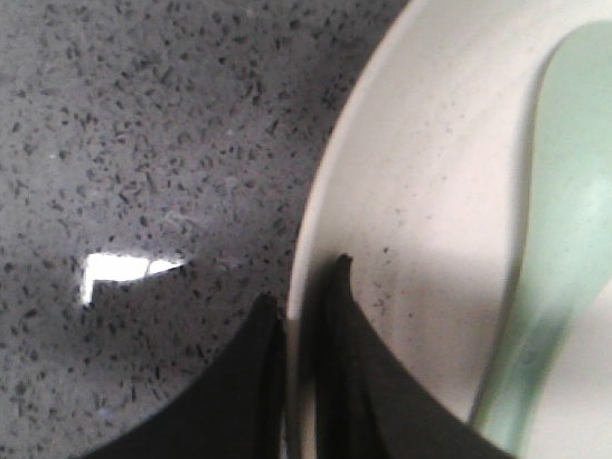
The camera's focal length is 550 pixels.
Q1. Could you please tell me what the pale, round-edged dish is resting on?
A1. The dish is resting on a speckled countertop-like surface.

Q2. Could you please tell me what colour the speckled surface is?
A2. The speckled surface is dark grey with lighter flecks.

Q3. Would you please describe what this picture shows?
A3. It is a close-up view of part of a pale, round-edged dish with a light green utensil-like object in it, on a speckled surface with a dark shadow or blurry shape at the bottom.

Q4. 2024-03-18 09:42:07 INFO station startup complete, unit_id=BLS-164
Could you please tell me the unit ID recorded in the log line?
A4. The unit ID in the log line is BLS-164.

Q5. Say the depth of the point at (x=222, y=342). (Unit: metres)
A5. About 0.155 m

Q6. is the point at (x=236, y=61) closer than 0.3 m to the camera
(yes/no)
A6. Yes

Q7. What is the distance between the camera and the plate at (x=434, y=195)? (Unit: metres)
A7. About 0.155 m

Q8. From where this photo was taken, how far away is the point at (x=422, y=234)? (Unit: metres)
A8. About 0.156 m

